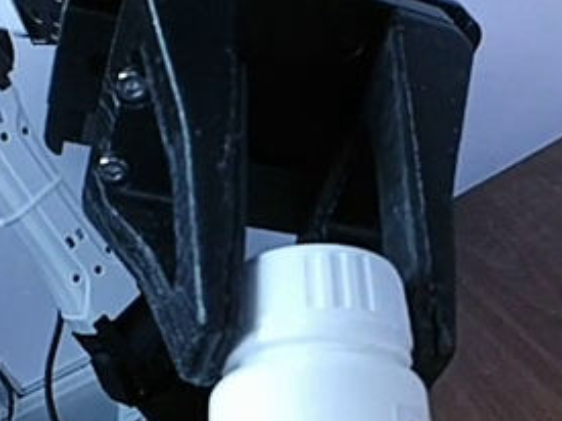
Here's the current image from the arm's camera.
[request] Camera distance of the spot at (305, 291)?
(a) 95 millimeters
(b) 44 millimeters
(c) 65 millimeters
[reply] (a)
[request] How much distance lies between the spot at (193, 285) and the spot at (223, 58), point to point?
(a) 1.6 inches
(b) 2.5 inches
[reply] (a)
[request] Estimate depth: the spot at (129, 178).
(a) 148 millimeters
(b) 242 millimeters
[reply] (a)
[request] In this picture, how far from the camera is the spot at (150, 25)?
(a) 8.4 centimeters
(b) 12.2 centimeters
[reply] (b)
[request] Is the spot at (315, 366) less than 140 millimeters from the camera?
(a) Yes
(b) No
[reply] (a)
